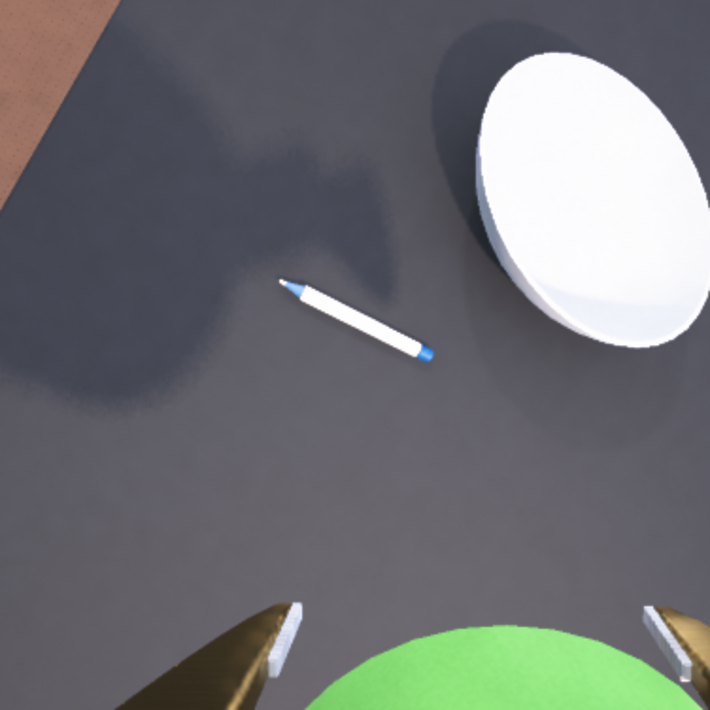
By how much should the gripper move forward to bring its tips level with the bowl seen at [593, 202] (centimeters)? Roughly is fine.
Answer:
26 centimeters
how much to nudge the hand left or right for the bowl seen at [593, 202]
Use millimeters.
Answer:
104 millimeters right
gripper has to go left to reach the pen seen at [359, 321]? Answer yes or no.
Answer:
yes
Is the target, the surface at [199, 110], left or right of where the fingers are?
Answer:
left
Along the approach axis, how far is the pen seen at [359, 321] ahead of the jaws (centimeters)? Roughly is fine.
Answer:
14 centimeters
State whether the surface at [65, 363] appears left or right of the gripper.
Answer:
left
